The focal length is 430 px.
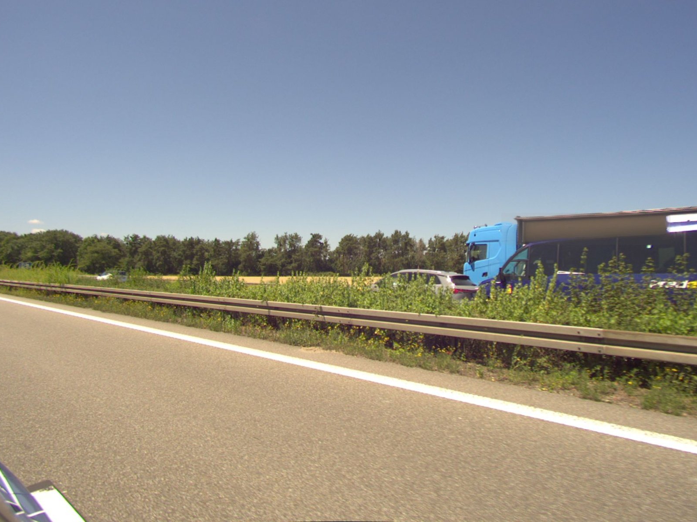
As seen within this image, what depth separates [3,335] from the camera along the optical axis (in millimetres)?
9279

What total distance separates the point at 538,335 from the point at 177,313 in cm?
920

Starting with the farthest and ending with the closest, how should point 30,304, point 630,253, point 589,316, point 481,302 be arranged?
point 30,304 > point 481,302 > point 630,253 > point 589,316

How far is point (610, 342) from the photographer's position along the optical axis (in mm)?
5091

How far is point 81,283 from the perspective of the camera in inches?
796

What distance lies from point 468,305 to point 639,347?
2353 millimetres

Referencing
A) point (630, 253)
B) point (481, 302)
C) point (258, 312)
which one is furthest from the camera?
point (258, 312)

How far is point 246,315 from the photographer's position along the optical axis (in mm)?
10488

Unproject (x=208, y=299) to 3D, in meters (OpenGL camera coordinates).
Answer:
(-3.49, -0.93, -10.78)

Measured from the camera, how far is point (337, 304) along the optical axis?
857 cm

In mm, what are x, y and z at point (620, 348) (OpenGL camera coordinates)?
(3133, -978, -5033)

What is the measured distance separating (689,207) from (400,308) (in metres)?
13.3

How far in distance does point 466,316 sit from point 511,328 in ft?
2.46

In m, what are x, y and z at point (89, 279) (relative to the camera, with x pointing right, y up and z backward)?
(-12.06, -0.84, -20.18)

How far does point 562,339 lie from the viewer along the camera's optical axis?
5.44m

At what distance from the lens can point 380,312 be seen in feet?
23.8

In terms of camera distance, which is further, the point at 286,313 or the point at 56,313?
the point at 56,313

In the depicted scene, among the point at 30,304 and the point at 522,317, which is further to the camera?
the point at 30,304

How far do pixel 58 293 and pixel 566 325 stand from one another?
66.8ft

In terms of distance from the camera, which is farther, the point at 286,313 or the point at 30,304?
the point at 30,304

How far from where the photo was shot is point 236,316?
11.2 meters

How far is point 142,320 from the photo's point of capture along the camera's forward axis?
11.7 m

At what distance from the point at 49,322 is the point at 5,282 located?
1891 centimetres
